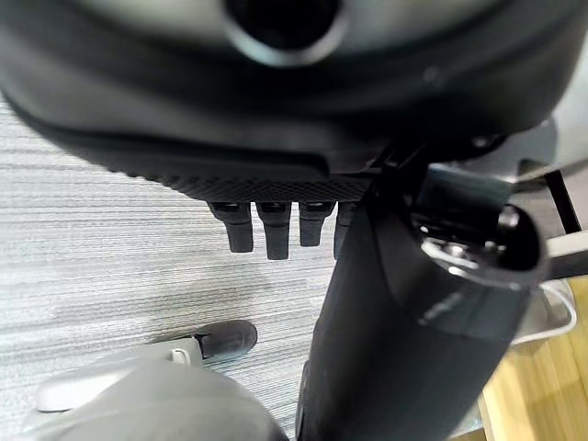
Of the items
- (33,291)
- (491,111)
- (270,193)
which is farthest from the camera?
(33,291)

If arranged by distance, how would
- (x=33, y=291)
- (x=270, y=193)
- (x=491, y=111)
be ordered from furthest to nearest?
(x=33, y=291) → (x=270, y=193) → (x=491, y=111)

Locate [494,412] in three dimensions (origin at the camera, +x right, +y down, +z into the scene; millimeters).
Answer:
(259, 249, 386)

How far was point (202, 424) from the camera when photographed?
0.147 metres

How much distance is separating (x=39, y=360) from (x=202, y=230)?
329 mm

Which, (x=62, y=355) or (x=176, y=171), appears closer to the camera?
(x=176, y=171)

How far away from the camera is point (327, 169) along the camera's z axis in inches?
2.57

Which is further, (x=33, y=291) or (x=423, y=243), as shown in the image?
(x=33, y=291)

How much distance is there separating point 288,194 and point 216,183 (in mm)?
21

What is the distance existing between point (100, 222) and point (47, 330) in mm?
193

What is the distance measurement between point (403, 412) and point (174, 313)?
538 mm

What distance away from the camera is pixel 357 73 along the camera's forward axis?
0.047 metres

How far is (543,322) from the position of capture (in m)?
0.404

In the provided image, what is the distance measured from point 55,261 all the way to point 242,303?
1.060ft

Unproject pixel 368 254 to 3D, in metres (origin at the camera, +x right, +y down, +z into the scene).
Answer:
(0.014, 0.005, 0.065)

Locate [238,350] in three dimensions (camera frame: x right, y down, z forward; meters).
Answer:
(-0.115, 0.201, 0.476)

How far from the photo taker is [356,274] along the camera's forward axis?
6.9 centimetres

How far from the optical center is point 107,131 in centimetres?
5.5

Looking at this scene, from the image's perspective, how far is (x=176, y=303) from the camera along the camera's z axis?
1.720 ft

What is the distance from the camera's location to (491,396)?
0.387 meters

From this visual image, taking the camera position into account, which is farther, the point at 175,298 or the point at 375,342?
the point at 175,298

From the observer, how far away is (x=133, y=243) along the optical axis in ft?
1.696

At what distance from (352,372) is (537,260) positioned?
1.93 inches
